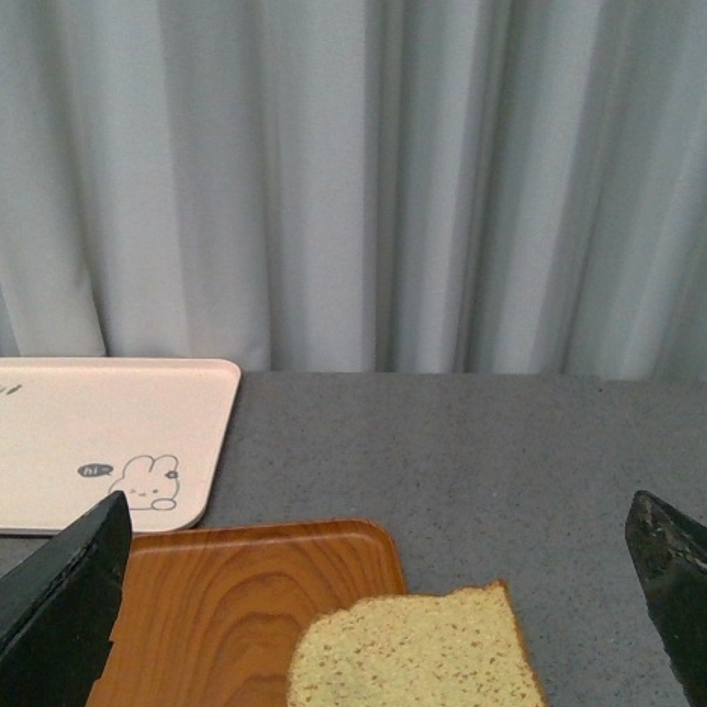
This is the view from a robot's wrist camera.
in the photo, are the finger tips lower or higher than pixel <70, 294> lower
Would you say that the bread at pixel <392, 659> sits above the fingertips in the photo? no
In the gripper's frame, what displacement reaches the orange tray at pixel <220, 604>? left 7.7 cm, down 28.5 cm, forward 20.8 cm
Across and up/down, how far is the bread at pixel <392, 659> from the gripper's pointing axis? right 3.6 cm, down 25.6 cm
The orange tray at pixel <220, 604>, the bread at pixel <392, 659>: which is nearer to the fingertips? bread
